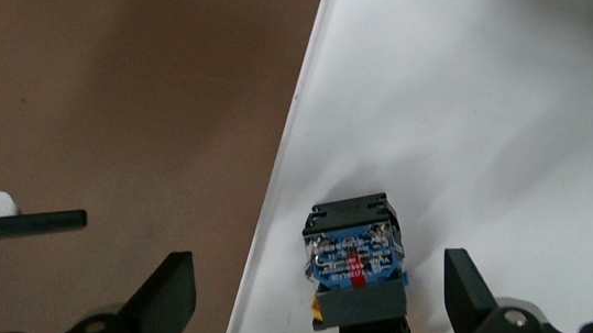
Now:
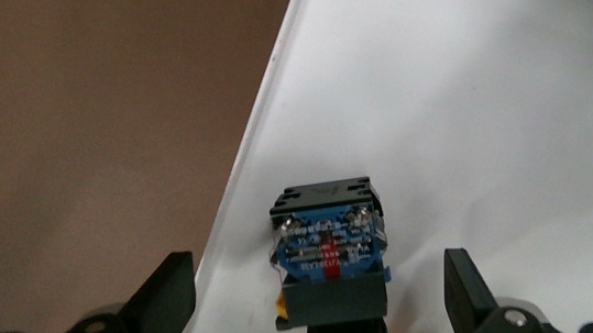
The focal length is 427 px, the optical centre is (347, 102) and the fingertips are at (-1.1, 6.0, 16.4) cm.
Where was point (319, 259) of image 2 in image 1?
[346, 270]
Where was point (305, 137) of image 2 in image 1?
[327, 162]
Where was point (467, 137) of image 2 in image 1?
[470, 154]
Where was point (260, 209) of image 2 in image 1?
[292, 225]
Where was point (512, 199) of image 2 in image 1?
[511, 206]
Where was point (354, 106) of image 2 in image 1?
[369, 132]
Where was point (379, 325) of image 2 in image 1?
[400, 322]
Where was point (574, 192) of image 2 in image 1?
[568, 198]
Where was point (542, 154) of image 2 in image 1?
[538, 165]
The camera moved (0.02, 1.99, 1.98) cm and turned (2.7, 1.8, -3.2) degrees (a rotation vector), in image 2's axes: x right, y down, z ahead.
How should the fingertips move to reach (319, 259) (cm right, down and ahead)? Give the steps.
In image 1: (346, 270)
Lens distortion: small
Corrected for the turn = (346, 270) rotated by (-2.7, -1.8, 3.2) degrees = (322, 293)
Shift in y = 293 - 259 = 34 px
Pixels from centre = 293 - 102 = 191 px
Depth = (focal length * move down - pixels from centre * move ahead) / shift = (427 * 1.99 - 191 * 1.98) / 34 = (849.73 - 378.18) / 34 = 471.55 / 34 = 13.9 cm
Right of the camera = (x - centre x) * depth / focal length = (319 - 347) * 13.9 / 427 = -0.9 cm
Down from the camera = (y - centre y) * depth / focal length = (259 - 102) * 13.9 / 427 = 5.1 cm
From the fingertips = (right, down, depth) - fingertips = (-0.9, 5.1, 13.9) - (-1.1, 6.0, 16.4) = (0.2, -0.9, -2.5) cm
If I closed now, would that point be between the fingertips? maybe
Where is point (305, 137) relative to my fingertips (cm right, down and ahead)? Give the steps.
In image 1: (327, 162)
Lens distortion: small
Corrected for the turn = (327, 162) rotated by (-2.7, -1.8, 3.2) degrees = (309, 181)
Shift in y = 181 - 137 = 44 px
Pixels from centre = 181 - 102 = 79 px
Depth = (focal length * move down - pixels from centre * move ahead) / shift = (427 * 1.99 - 79 * 1.98) / 44 = (849.73 - 156.42) / 44 = 693.31 / 44 = 15.8 cm
Right of the camera = (x - centre x) * depth / focal length = (305 - 347) * 15.8 / 427 = -1.6 cm
Down from the camera = (y - centre y) * depth / focal length = (137 - 102) * 15.8 / 427 = 1.3 cm
From the fingertips = (right, down, depth) - fingertips = (-1.6, 1.3, 15.8) - (-1.1, 6.0, 16.4) = (-0.5, -4.7, -0.6) cm
If I closed now, would that point be between the fingertips? no
